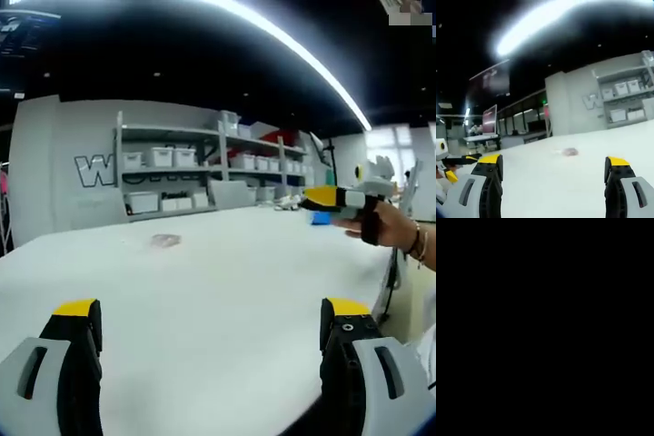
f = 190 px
By my estimate, the white table at (215, 290) is 25.4 cm from the camera.
The depth of point (107, 344) is 12.9 cm.
How much farther point (199, 211) is than point (286, 344) from the camera: 266.5 cm.
Comparing point (204, 125) with point (101, 225), the object at greater depth is point (204, 125).
